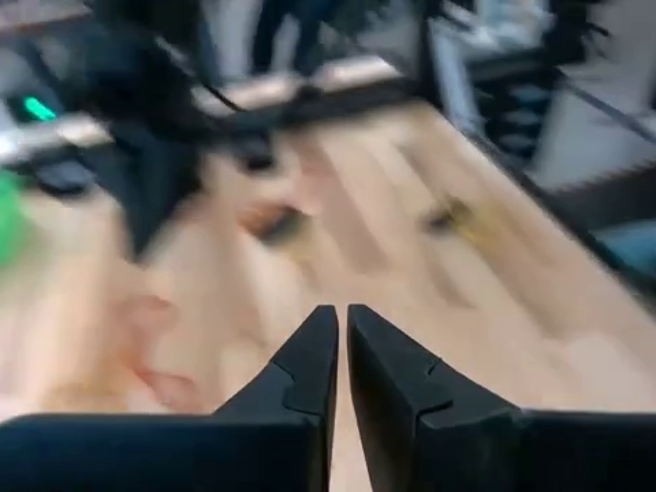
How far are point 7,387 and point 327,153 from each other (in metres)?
0.436

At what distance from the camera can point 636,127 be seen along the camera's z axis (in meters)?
2.045

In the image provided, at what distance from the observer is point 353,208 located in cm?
51.1

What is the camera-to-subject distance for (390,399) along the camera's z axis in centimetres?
6.9

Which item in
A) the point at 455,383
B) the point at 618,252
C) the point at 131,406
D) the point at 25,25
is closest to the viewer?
the point at 455,383

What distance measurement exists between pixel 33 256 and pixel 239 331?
0.922 ft

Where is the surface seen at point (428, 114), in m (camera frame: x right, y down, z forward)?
(0.144, -0.191, 0.648)

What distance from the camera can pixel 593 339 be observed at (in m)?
0.370

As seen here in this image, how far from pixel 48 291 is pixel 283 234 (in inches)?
10.03

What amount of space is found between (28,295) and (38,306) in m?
0.025

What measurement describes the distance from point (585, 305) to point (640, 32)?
3.175 m

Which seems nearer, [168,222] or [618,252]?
[168,222]

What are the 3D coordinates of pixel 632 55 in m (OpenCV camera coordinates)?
(1.692, -1.063, 2.544)

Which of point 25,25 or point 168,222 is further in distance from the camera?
point 25,25

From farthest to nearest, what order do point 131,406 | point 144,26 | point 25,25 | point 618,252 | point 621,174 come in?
point 621,174
point 25,25
point 618,252
point 131,406
point 144,26

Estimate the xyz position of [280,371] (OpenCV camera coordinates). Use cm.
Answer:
(-0.8, 2.0, 7.0)

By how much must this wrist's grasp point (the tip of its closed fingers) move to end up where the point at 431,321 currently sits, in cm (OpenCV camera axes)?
(8.6, 4.6, 28.3)

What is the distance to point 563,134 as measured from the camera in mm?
2052

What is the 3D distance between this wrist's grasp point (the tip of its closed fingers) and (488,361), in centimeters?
29.1

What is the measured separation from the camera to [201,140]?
0.300 metres

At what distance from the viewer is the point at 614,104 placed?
220.0 cm

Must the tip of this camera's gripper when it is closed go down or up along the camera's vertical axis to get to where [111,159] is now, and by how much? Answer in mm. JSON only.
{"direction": "up", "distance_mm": 78}

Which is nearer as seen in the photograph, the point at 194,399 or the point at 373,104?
the point at 194,399

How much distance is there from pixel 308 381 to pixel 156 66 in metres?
0.259

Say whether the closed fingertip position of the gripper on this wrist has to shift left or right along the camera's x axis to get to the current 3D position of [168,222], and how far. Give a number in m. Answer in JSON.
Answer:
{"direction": "left", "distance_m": 0.109}

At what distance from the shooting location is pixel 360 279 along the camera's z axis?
0.433 metres

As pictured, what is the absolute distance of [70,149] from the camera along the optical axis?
1.013 feet
